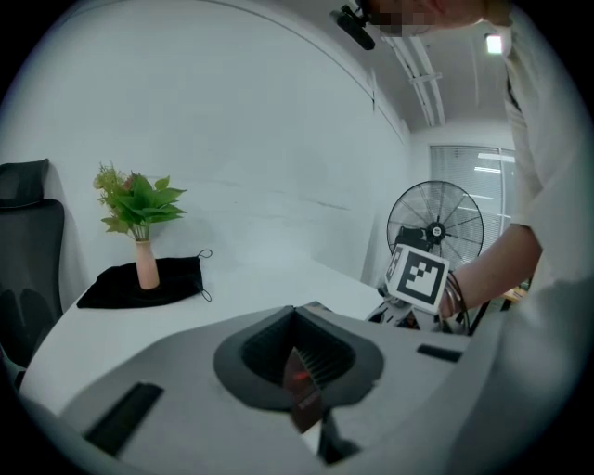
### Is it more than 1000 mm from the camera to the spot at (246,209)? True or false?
False

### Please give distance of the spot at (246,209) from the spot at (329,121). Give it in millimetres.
688 mm

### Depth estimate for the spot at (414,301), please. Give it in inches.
Estimated at 4.9 in.

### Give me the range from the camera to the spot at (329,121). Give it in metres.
I'd say 0.656 m.

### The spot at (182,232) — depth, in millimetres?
Estimated at 397 mm.

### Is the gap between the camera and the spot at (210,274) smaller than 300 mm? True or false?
False

